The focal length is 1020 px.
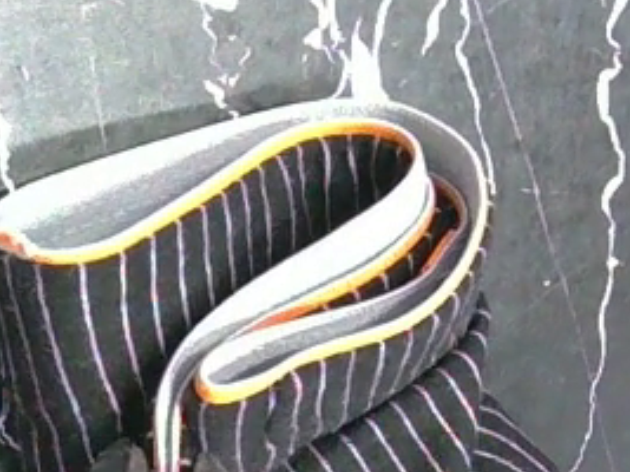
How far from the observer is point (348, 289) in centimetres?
16.7

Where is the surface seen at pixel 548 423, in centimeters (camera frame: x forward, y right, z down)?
(23.9, 5.3, 4.3)

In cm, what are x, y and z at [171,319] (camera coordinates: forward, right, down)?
(15.5, -2.2, 1.3)

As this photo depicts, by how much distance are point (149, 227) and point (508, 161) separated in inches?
3.46

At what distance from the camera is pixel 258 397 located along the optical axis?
155mm

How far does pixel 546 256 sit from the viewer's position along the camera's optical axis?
225 mm

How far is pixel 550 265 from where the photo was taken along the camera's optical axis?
0.743ft

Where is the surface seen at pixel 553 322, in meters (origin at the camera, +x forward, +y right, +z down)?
(0.231, 0.051, 0.019)

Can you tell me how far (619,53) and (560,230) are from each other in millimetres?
38

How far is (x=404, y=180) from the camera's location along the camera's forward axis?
17.1cm

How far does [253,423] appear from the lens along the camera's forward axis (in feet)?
0.516

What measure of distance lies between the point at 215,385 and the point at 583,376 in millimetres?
119

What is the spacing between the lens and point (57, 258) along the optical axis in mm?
141

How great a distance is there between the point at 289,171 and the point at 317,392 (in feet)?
0.118

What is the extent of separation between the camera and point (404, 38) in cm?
18.9

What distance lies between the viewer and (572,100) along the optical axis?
21.9 centimetres

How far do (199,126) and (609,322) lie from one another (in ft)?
0.395
